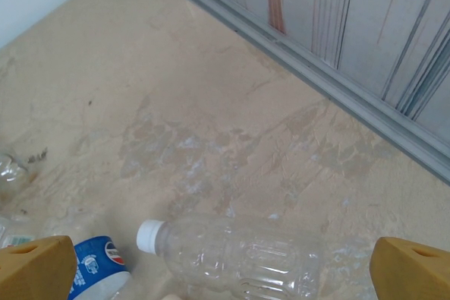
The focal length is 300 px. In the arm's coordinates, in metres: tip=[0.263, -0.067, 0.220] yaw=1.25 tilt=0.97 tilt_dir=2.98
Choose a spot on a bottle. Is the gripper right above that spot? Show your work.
Bottle: pixel (269, 266)
Spot straight below the gripper: (269, 279)
Error right in the picture: about 0.000 m
Error up in the picture: about 0.009 m
Picture right, in the arm's axes = (cos(yaw), sin(yaw)) = (cos(1.25), sin(1.25)) = (0.315, 0.949)
Picture up, in the arm's axes = (-sin(yaw), cos(yaw)) = (-0.949, 0.315)
Move = error right * picture right + error up * picture up = 0.000 * (0.315, 0.949) + 0.009 * (-0.949, 0.315) = (-0.009, 0.003) m
Goal = tip + move = (0.263, -0.067) + (-0.009, 0.003) = (0.254, -0.064) m
Distance to move = sqrt((-0.009)^2 + 0.003^2) = 0.009 m
Lined up (within 0.02 m)? 0.009 < 0.02, so yes
